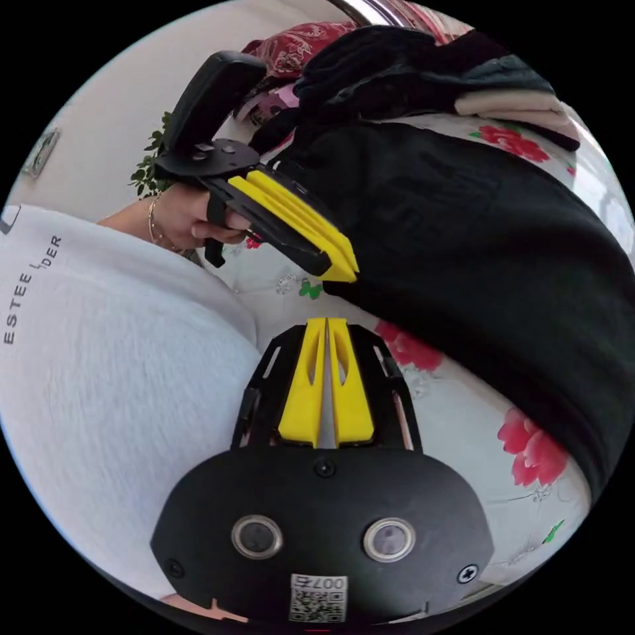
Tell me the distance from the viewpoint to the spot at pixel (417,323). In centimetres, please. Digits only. 15.6
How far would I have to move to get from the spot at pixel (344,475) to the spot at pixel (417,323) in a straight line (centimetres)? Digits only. 14.7
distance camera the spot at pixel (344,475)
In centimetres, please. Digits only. 4.1
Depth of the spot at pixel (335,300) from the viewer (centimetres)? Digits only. 21.2
